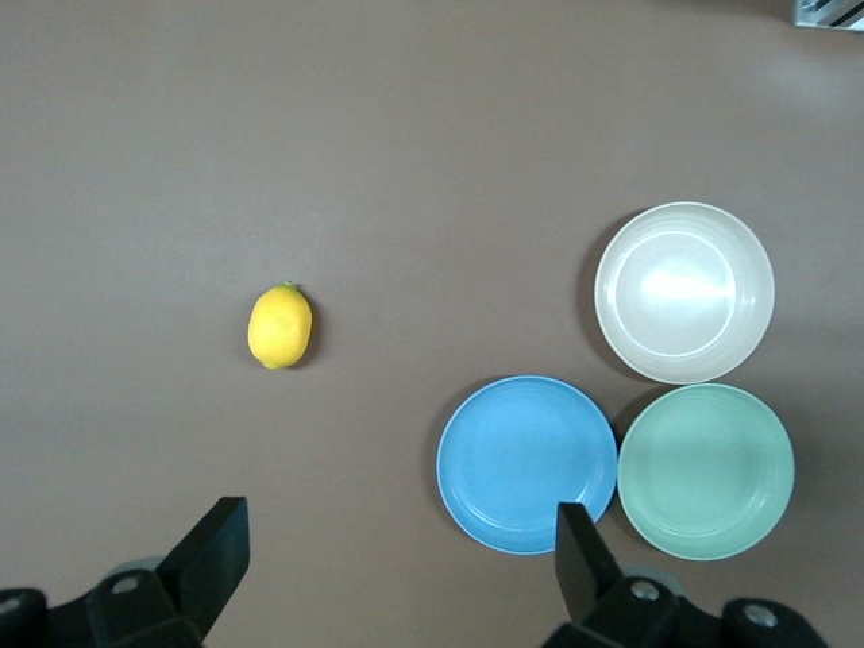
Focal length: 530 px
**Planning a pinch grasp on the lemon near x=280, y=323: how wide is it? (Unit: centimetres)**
around 6.1 cm

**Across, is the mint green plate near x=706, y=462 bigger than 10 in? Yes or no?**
no

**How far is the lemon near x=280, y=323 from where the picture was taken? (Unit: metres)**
around 0.519 m

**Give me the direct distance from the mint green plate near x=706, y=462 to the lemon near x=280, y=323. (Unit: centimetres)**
around 49.1 cm

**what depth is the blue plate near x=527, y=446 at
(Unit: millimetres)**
around 588 mm

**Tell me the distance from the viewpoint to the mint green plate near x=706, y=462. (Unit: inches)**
around 23.1 in

